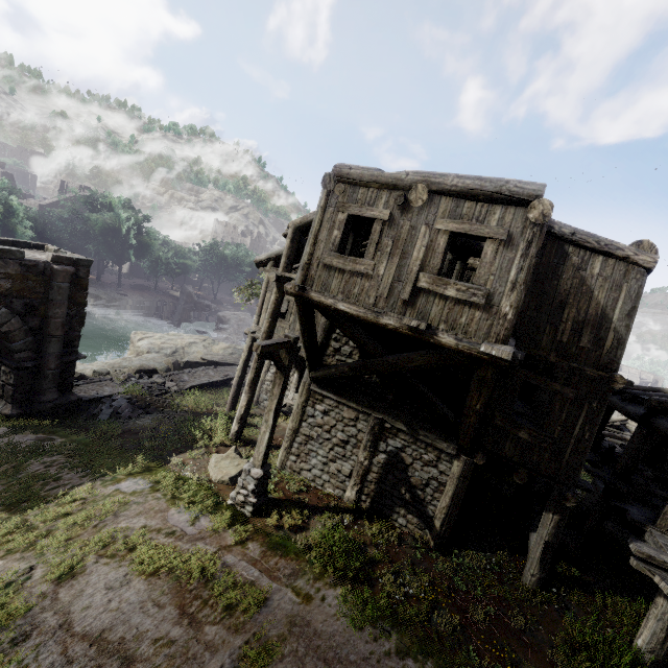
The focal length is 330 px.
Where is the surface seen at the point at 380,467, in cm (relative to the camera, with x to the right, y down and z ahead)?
(132, 378, 948)

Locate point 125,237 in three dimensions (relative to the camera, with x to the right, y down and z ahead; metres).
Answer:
(-28.74, -13.32, 46.09)

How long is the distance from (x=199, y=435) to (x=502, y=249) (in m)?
10.8

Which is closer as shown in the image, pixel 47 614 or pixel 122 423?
pixel 47 614

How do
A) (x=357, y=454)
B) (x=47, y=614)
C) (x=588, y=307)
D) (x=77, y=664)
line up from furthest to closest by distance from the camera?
(x=357, y=454) → (x=588, y=307) → (x=47, y=614) → (x=77, y=664)

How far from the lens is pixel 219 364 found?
25.0m

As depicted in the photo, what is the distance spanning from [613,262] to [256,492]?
9.94 meters

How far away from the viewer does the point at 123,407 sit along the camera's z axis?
45.7 ft

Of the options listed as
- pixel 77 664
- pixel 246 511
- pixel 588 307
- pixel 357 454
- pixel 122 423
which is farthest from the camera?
pixel 122 423

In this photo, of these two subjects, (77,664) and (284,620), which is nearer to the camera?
(77,664)

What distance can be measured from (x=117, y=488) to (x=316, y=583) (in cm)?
539

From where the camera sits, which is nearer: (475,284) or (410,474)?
(475,284)

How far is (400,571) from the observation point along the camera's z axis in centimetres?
775

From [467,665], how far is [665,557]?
169 inches

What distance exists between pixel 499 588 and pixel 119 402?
14858 mm

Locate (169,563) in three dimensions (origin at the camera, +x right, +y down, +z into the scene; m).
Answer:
(-3.21, 4.47, 6.52)

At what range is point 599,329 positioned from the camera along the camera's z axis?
7.43 m

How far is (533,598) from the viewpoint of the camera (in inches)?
309

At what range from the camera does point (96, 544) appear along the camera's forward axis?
656 centimetres

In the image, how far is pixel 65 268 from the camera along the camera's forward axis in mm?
11297

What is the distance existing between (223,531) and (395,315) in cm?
618

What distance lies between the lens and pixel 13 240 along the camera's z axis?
11.8 m

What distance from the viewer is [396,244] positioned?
7145 mm
